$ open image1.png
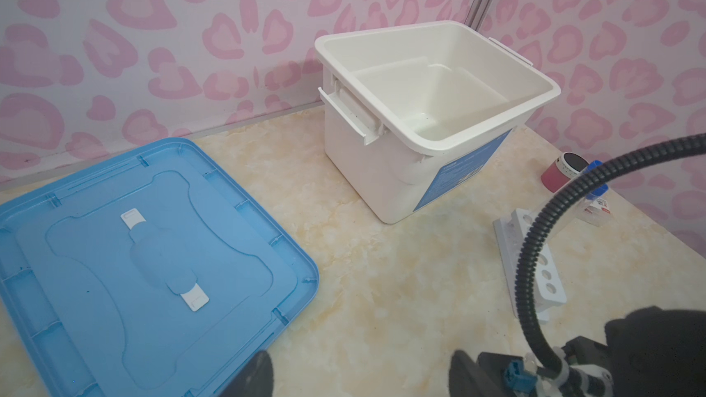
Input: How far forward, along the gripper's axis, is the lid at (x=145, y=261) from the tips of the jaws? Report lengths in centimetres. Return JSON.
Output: {"value_cm": 20.7}
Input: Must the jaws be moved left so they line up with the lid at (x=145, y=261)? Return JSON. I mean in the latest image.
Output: {"value": true}
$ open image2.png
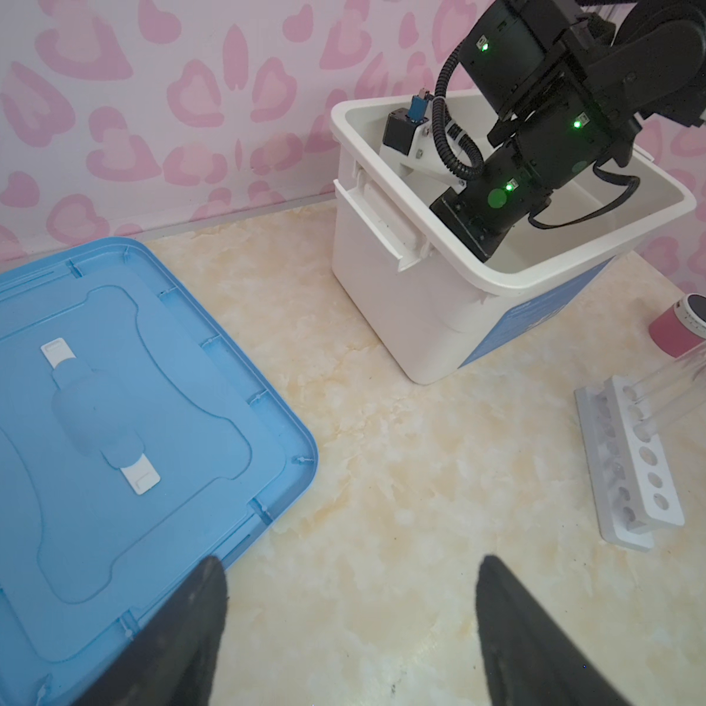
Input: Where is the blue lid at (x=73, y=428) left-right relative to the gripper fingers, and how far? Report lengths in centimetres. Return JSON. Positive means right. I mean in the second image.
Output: {"right_cm": -22.0}
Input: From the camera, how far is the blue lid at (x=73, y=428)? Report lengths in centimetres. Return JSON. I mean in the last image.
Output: {"value_cm": 32.1}
